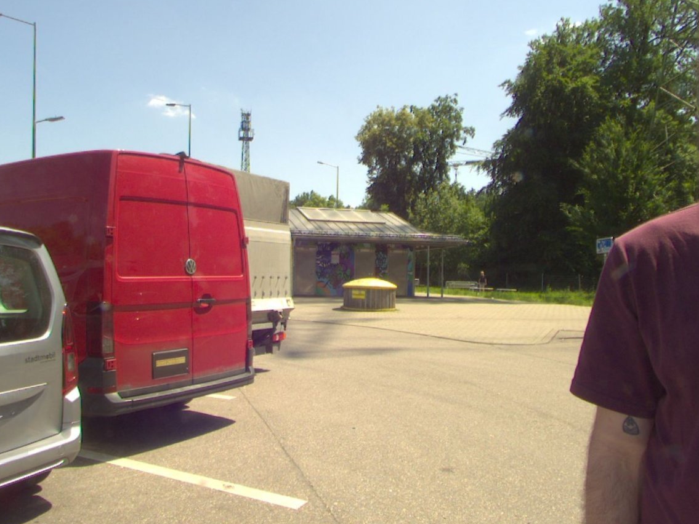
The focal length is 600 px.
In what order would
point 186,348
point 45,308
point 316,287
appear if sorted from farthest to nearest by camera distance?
1. point 316,287
2. point 186,348
3. point 45,308

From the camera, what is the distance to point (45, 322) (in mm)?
3615

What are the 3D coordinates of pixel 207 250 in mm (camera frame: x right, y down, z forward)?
(-1351, -102, 5609)

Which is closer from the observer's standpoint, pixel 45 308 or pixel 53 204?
pixel 45 308

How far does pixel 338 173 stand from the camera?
63328 mm

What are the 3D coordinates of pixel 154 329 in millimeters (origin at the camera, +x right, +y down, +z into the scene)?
(-1671, 550, 5021)

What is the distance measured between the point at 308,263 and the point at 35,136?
1366 cm

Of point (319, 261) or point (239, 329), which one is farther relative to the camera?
point (319, 261)

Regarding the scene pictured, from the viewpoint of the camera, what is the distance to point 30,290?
3.72 m

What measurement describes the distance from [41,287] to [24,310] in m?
0.32

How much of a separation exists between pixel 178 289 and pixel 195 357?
0.64m

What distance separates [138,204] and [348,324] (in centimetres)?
1255

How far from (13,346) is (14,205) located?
2.55 meters

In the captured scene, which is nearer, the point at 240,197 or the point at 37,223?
the point at 37,223

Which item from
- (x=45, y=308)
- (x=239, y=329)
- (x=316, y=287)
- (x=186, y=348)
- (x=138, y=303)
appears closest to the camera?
(x=45, y=308)

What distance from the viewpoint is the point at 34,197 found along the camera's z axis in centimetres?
528

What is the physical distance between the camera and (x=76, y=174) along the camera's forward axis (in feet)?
16.4

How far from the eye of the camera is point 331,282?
29611 mm

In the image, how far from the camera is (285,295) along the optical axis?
940 centimetres

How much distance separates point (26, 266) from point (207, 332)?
2051 millimetres

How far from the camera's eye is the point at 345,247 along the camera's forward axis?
29.9 m

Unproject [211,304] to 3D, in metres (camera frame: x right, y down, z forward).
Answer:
(-1.32, 0.39, 5.64)

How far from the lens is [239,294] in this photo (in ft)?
19.8
